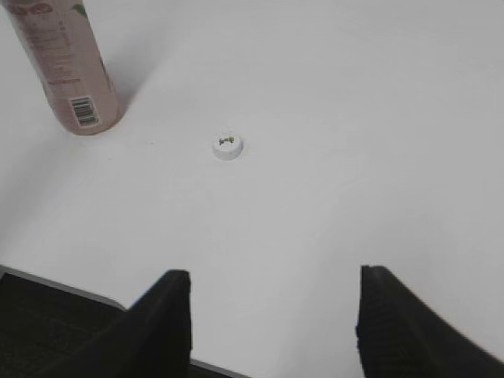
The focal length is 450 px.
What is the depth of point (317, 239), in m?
0.420
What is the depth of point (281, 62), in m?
0.564
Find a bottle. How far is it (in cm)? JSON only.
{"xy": [53, 28], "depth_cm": 39.1}
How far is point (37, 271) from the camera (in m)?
0.393
